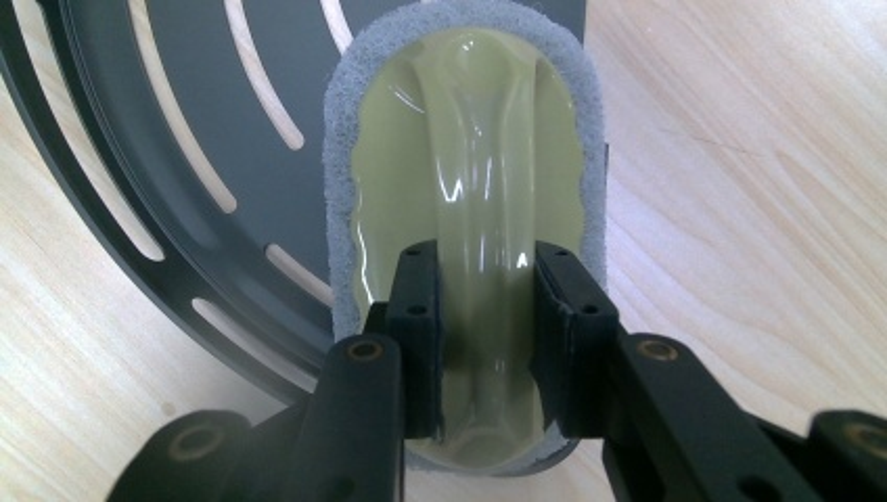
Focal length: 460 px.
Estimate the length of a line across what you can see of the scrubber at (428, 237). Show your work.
Actual span: about 8.3 cm
Edges: (329, 237), (603, 237)
Apparent span = 603 - 329 = 274 px
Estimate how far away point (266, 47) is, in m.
0.191
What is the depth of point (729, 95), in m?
0.193
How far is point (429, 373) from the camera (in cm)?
7.8
